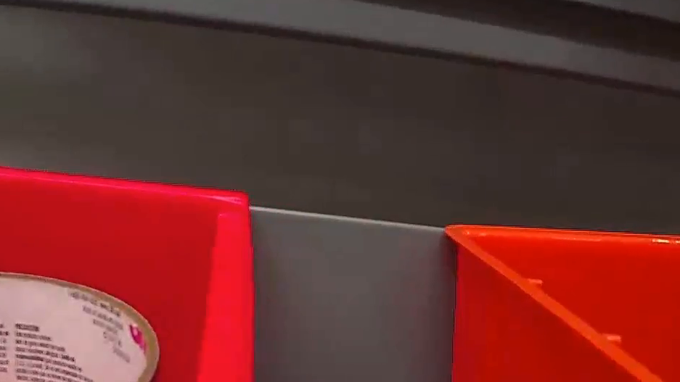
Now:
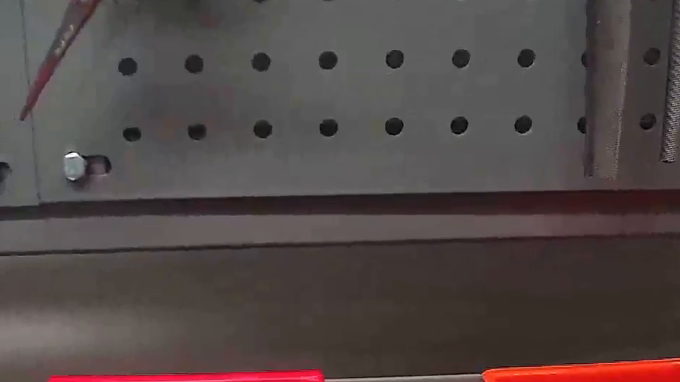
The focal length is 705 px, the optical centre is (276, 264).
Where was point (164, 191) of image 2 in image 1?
out of view
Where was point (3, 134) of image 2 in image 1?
out of view
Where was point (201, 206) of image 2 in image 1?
out of view
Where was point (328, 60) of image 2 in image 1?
out of view
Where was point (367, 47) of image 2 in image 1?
out of view
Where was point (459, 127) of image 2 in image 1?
out of view
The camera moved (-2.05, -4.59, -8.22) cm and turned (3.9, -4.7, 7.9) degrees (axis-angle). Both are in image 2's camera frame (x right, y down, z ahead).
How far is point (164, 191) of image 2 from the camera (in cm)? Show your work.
In image 1: out of view, so can't triangulate
Depth ≈ 27.7 cm
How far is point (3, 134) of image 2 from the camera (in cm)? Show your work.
In image 1: out of view, so can't triangulate
Depth ≈ 27.1 cm
